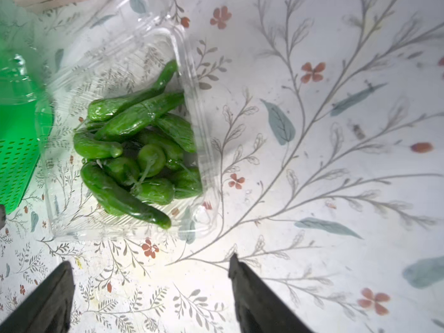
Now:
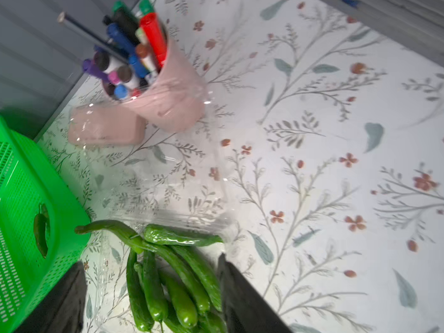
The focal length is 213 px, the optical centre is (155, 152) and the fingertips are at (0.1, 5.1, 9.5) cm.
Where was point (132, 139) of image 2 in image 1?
out of view
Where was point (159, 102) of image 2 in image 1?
out of view
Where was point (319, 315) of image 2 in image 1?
[351, 207]
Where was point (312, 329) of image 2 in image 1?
[335, 224]
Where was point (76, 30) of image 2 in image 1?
out of view
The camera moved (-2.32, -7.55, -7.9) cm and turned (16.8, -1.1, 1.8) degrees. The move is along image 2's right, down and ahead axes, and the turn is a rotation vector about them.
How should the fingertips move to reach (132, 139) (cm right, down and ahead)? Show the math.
In image 1: out of view, so can't triangulate
Estimated depth ≈ 33.1 cm
Right of the camera = (x - centre x) × depth / focal length = (132 - 155) × 33.1 / 213 = -3.6 cm
Down from the camera = (y - centre y) × depth / focal length = (139 - 152) × 33.1 / 213 = -2.0 cm
Offset = (right, down, depth) - fingertips = (-3.6, -2.0, 33.1) - (0.1, 5.1, 9.5) = (-3.7, -7.1, 23.6) cm
Between the fingers? no
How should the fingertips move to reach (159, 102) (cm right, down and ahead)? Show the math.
In image 1: out of view, so can't triangulate
Estimated depth ≈ 23.0 cm
Right of the camera ≈ 0.4 cm
Down from the camera ≈ -5.0 cm
Offset = (right, down, depth) - fingertips = (0.4, -5.0, 23.0) - (0.1, 5.1, 9.5) = (0.3, -10.1, 13.5) cm
Between the fingers? no
